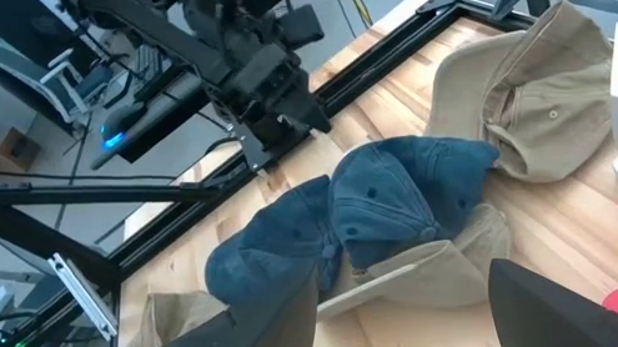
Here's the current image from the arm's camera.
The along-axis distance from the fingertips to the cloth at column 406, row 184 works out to 22.6 cm.
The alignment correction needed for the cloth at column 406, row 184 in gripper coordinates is 2.1 cm right and 4.4 cm down.
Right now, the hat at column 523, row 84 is 43.1 cm from the gripper tips.
